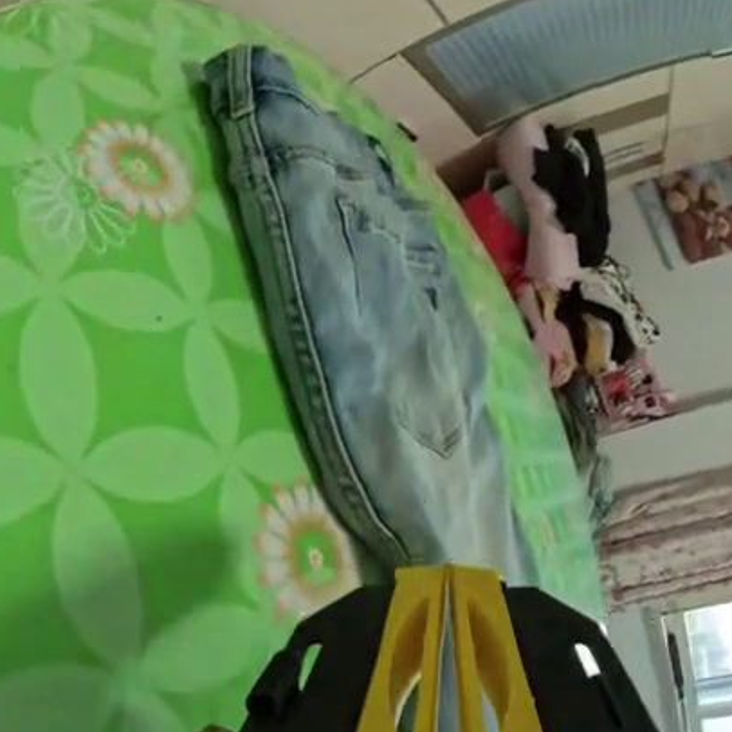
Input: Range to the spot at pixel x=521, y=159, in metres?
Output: Maybe 1.272 m.
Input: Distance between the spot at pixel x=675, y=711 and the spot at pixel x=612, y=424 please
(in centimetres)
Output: I'd say 163.1 cm.
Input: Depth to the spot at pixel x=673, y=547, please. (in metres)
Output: I'd say 1.815 m.
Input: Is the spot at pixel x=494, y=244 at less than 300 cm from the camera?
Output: yes
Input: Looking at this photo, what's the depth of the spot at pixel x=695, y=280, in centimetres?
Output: Approximately 208.3 cm.
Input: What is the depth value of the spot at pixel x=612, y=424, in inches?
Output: Its depth is about 85.0 in.
